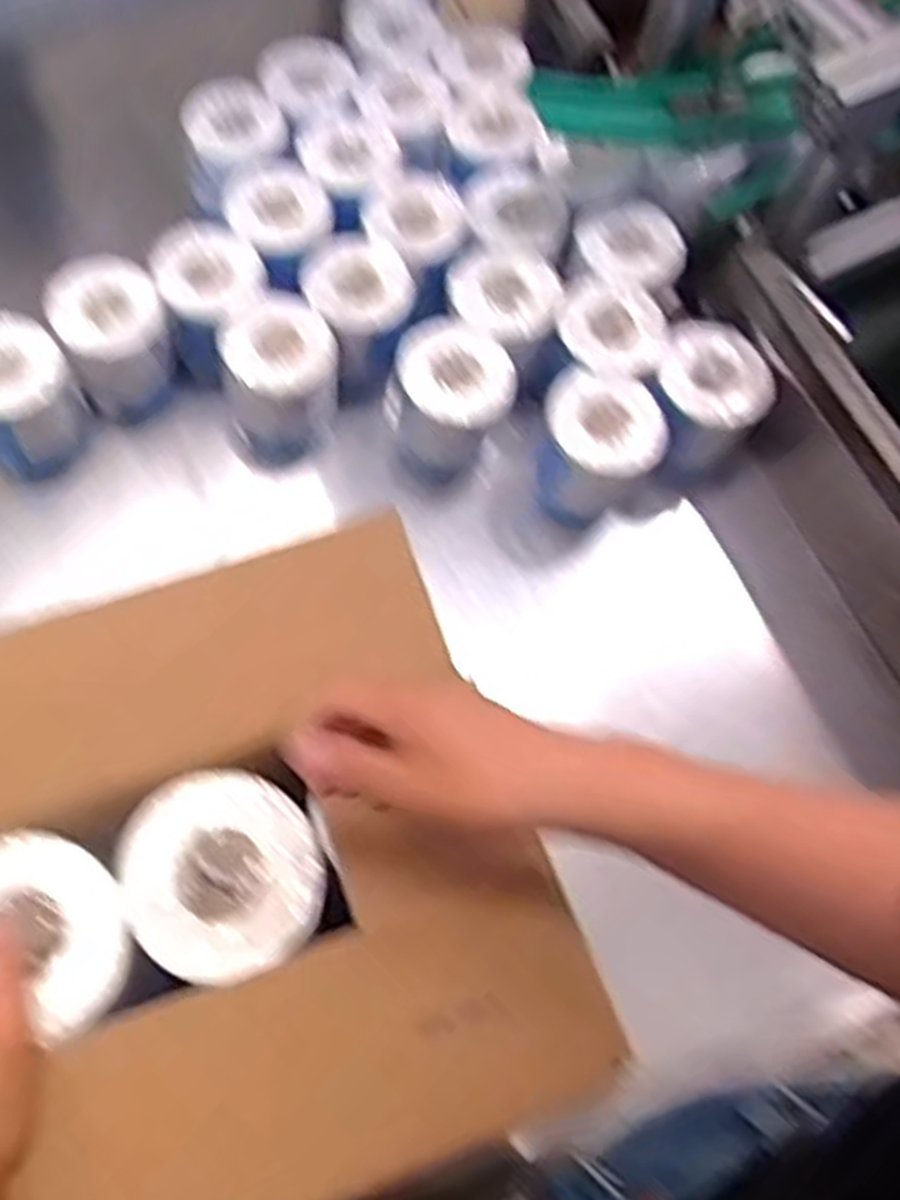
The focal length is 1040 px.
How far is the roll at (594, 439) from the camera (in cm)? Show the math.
Endpoints: (578, 368), (578, 529)
Real span ≈ 14.5 cm
Span in the image = 529 - 368 = 161 px
Distance from the camera = focal length · real span / span in the image = 1040 · 14.5 / 161 = 93.7 cm
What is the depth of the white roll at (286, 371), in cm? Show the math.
Endpoints: (278, 294), (278, 468)
Real span ≈ 16.1 cm
Span in the image = 468 - 294 = 174 px
Distance from the camera = focal length · real span / span in the image = 1040 · 16.1 / 174 = 96.2 cm
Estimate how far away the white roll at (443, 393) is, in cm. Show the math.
Endpoints: (446, 317), (446, 487)
Real span ≈ 15.7 cm
Span in the image = 487 - 317 = 170 px
Distance from the camera = focal length · real span / span in the image = 1040 · 15.7 / 170 = 96.0 cm
